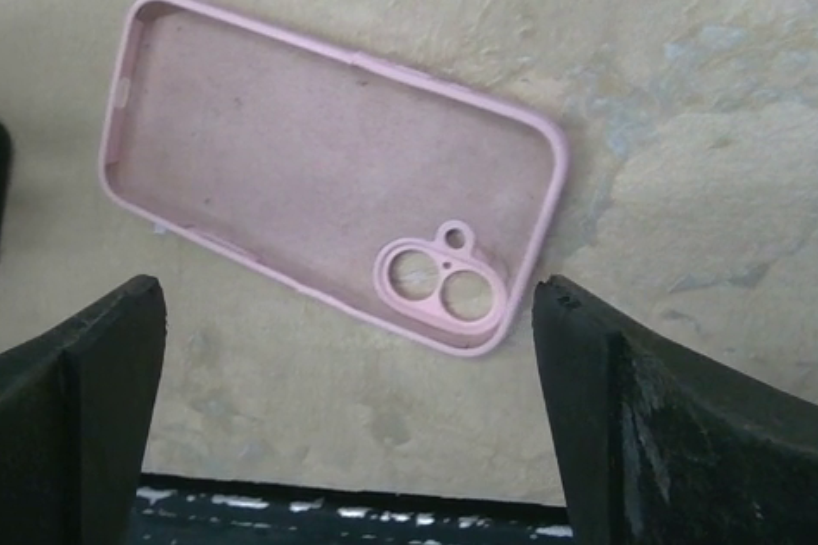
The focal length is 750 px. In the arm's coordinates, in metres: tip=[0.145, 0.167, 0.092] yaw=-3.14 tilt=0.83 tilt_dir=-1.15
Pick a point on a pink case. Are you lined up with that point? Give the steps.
Pink case: at (335, 168)
Spot straight below the gripper: (464, 225)
Gap right in the picture ≈ -0.042 m
Gap up in the picture ≈ 0.016 m
Picture right, in the arm's axes = (cos(yaw), sin(yaw)) = (cos(-3.14), sin(-3.14)) = (-1.000, -0.002)
Picture up, in the arm's axes = (-sin(yaw), cos(yaw)) = (0.002, -1.000)
Move = gap right × picture right + gap up × picture up = -0.042 × (-1.000, -0.002) + 0.016 × (0.002, -1.000) = (0.042, -0.016) m
Target = tip + move = (0.145, 0.167) + (0.042, -0.016) = (0.187, 0.151) m
Distance to move = √(0.042² + (-0.016)²) = 0.045 m
Lined up (within 0.02 m)? 0.045 ≥ 0.02, so no
